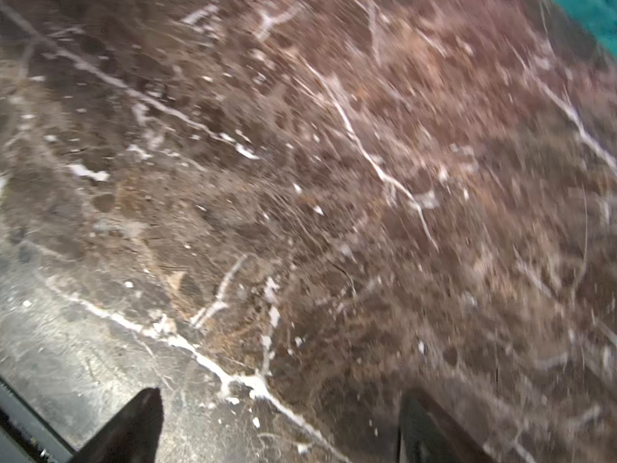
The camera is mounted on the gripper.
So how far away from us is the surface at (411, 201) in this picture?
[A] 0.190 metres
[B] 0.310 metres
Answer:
[B] 0.310 metres
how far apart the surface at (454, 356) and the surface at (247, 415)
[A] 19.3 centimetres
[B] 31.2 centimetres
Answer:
[A] 19.3 centimetres
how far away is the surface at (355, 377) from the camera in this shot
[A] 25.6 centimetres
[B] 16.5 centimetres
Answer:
[A] 25.6 centimetres
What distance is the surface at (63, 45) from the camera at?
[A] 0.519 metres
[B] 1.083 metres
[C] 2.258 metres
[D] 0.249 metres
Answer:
[D] 0.249 metres
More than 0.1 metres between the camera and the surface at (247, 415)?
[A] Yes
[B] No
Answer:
[A] Yes
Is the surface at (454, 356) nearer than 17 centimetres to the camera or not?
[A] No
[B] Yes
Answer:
[A] No
